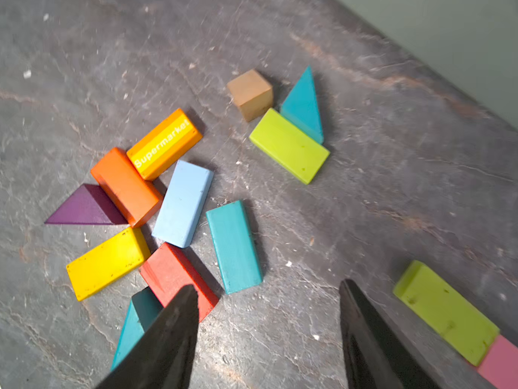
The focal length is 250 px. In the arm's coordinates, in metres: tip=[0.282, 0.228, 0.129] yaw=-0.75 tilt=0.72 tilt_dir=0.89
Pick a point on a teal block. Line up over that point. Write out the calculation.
Teal block: at (300, 109)
Spot straight below the gripper: (274, 267)
Gap right in the image ≈ 0.020 m
Gap up in the image ≈ 0.110 m
Image right, in the arm's axes = (cos(yaw), sin(yaw)) = (cos(-0.75), sin(-0.75)) = (0.732, -0.682)
Image up, in the arm's axes = (-sin(yaw), cos(yaw)) = (0.682, 0.732)
Move = gap right × image right + gap up × image up = 0.020 × (0.732, -0.682) + 0.110 × (0.682, 0.732) = (0.090, 0.067) m
Goal = tip + move = (0.282, 0.228) + (0.090, 0.067) = (0.372, 0.295) m
Length of the move = √(0.090² + 0.067²) = 0.112 m
Lined up before the move (within 0.02 m)? 0.112 ≥ 0.02, so no
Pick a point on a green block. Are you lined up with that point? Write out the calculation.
Green block: at (430, 297)
Spot straight below the gripper: (274, 267)
Gap right in the image ≈ 0.110 m
Gap up in the image ≈ -0.015 m
Image right, in the arm's axes = (cos(yaw), sin(yaw)) = (cos(-0.75), sin(-0.75)) = (0.732, -0.682)
Image up, in the arm's axes = (-sin(yaw), cos(yaw)) = (0.682, 0.732)
Move = gap right × image right + gap up × image up = 0.110 × (0.732, -0.682) + (-0.015) × (0.682, 0.732) = (0.070, -0.086) m
Goal = tip + move = (0.282, 0.228) + (0.070, -0.086) = (0.352, 0.142) m
Length of the move = √(0.070² + (-0.086)²) = 0.111 m
Lined up (within 0.02 m)? 0.111 ≥ 0.02, so no
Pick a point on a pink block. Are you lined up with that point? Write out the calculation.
Pink block: at (508, 368)
Spot straight below the gripper: (274, 267)
Gap right in the image ≈ 0.154 m
Gap up in the image ≈ -0.054 m
Image right, in the arm's axes = (cos(yaw), sin(yaw)) = (cos(-0.75), sin(-0.75)) = (0.732, -0.682)
Image up, in the arm's axes = (-sin(yaw), cos(yaw)) = (0.682, 0.732)
Move = gap right × image right + gap up × image up = 0.154 × (0.732, -0.682) + (-0.054) × (0.682, 0.732) = (0.076, -0.145) m
Goal = tip + move = (0.282, 0.228) + (0.076, -0.145) = (0.358, 0.083) m
Length of the move = √(0.076² + (-0.145)²) = 0.164 m
Lined up (within 0.02 m)? 0.164 ≥ 0.02, so no
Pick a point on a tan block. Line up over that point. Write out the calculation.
Tan block: at (250, 90)
Spot straight below the gripper: (274, 267)
Gap right in the image ≈ -0.019 m
Gap up in the image ≈ 0.124 m
Image right, in the arm's axes = (cos(yaw), sin(yaw)) = (cos(-0.75), sin(-0.75)) = (0.732, -0.682)
Image up, in the arm's axes = (-sin(yaw), cos(yaw)) = (0.682, 0.732)
Move = gap right × image right + gap up × image up = -0.019 × (0.732, -0.682) + 0.124 × (0.682, 0.732) = (0.071, 0.104) m
Goal = tip + move = (0.282, 0.228) + (0.071, 0.104) = (0.353, 0.332) m
Length of the move = √(0.071² + 0.104²) = 0.126 m
Lined up before the move (within 0.02 m)? 0.126 ≥ 0.02, so no
